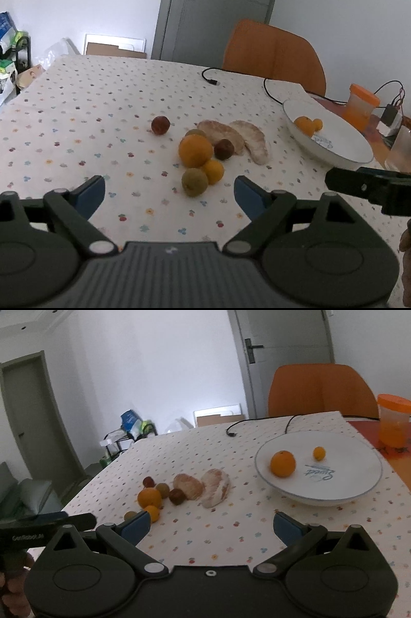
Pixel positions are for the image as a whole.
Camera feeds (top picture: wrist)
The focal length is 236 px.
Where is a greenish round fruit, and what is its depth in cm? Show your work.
Pixel: (194, 182)
Endpoints: (188, 168), (200, 194)
Apparent span = sqrt((200 - 188)^2 + (194 - 168)^2) = 29 px
Real span: about 2.8 cm
Distance = focal length * real span / apparent span = 236 * 2.8 / 29 = 22.8 cm
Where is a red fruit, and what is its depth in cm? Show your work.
Pixel: (160, 125)
Endpoints: (160, 115), (160, 135)
Apparent span = 135 - 115 = 20 px
Real span: about 2.5 cm
Distance = focal length * real span / apparent span = 236 * 2.5 / 20 = 29.5 cm
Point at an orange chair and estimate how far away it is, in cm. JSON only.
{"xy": [273, 57], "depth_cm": 80.7}
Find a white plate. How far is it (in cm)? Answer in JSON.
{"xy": [340, 146], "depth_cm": 36.4}
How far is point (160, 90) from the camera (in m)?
0.41
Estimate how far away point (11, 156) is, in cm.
20.9
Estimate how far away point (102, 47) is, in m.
1.56
